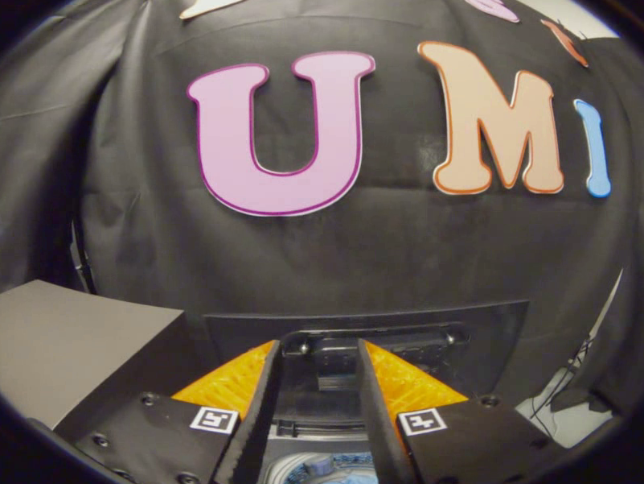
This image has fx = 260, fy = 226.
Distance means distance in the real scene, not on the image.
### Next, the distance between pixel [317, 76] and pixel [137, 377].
462 millimeters

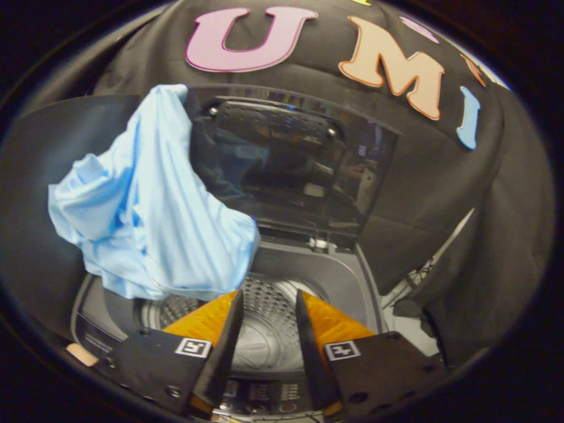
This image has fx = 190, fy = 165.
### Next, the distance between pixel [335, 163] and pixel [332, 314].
205 millimeters

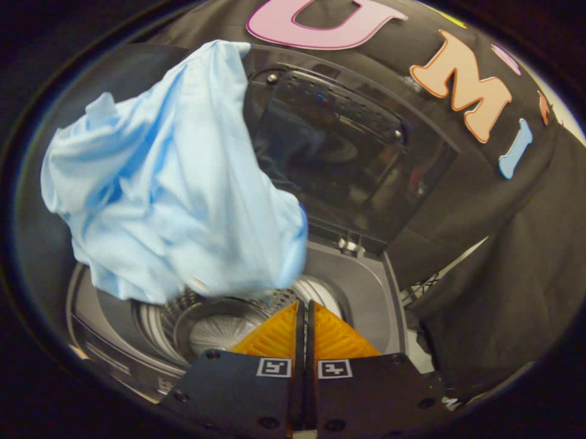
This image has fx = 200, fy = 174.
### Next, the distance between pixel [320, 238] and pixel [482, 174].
549 millimeters

